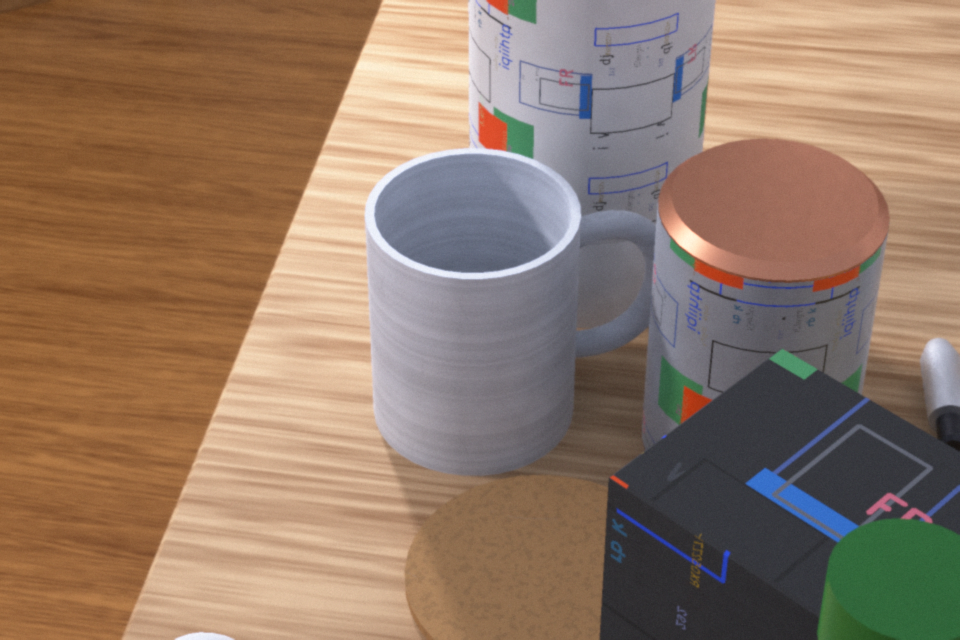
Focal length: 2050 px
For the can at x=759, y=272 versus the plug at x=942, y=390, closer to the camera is the can.
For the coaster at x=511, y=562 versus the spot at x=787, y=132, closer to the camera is the coaster at x=511, y=562.
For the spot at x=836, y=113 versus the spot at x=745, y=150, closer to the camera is the spot at x=745, y=150.
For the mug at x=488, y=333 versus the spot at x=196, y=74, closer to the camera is the mug at x=488, y=333.
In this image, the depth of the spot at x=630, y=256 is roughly 30 in.
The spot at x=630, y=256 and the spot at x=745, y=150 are 4 in apart.
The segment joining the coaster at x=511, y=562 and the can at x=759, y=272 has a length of 5 in.
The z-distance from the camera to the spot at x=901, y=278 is 32 in.
